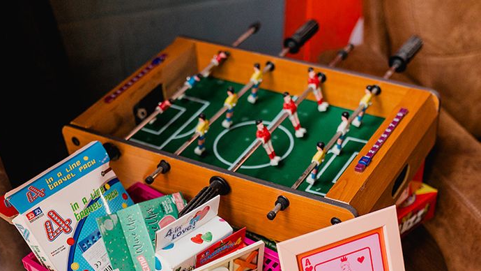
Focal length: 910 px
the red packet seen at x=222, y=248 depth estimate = 1018 mm
